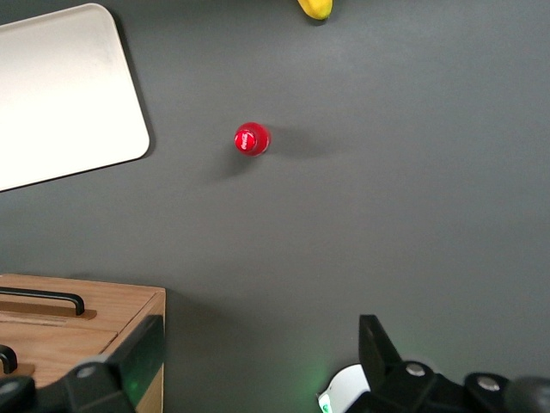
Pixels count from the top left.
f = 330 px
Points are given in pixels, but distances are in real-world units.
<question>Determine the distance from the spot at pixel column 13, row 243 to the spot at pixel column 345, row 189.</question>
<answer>660 millimetres</answer>
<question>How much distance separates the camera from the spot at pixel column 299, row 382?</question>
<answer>718 millimetres</answer>
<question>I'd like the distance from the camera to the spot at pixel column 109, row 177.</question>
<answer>627 millimetres</answer>
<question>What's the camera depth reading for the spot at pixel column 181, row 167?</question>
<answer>622 millimetres</answer>
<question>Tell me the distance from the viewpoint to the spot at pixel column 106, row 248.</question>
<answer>656 millimetres</answer>
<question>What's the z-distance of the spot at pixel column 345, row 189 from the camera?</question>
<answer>629 millimetres</answer>
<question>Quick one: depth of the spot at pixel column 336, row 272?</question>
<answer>664 millimetres</answer>
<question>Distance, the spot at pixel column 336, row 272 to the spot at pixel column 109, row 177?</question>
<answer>477 millimetres</answer>
